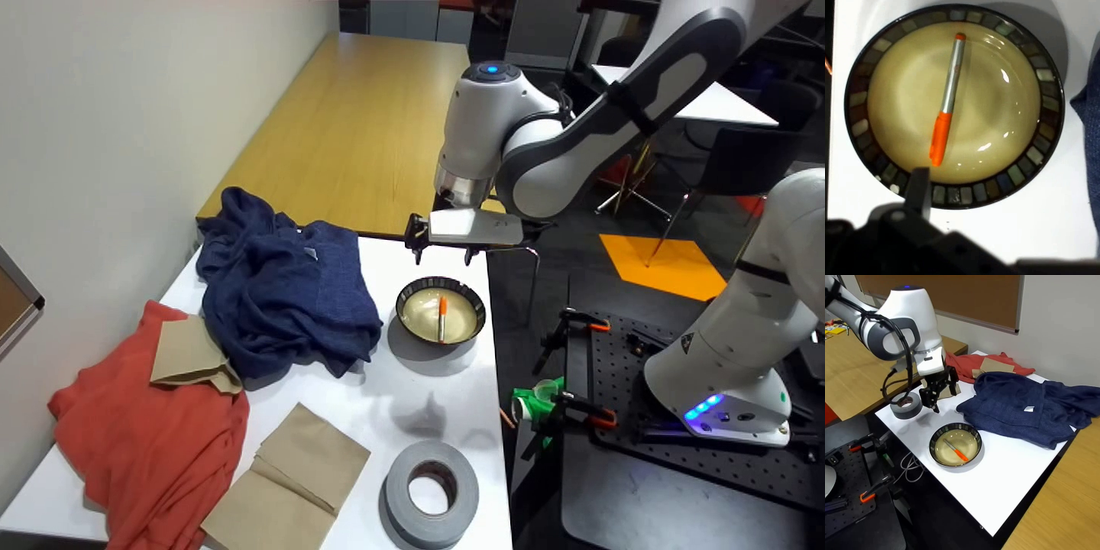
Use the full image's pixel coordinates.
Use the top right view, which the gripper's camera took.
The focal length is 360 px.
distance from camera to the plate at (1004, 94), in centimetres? 36.9 centimetres
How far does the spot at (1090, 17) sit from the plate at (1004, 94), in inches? 4.4 inches
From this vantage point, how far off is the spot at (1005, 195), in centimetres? 35.2 centimetres
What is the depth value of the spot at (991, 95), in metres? 0.370 metres
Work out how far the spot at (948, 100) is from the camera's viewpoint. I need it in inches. 14.0 inches
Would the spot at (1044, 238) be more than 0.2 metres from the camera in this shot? yes
